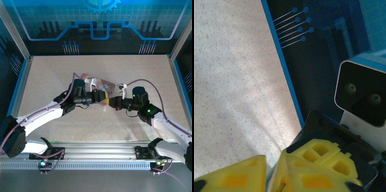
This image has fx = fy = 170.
### In which direction and by how much should the end effector translate sideways to align with the key located at [281, 189], in centimeters?
right 0.4

### Quick one: in the hand's frame, is the key located at [281, 189] up or down from the tool line, and how far, in centimeters?
down 1.7

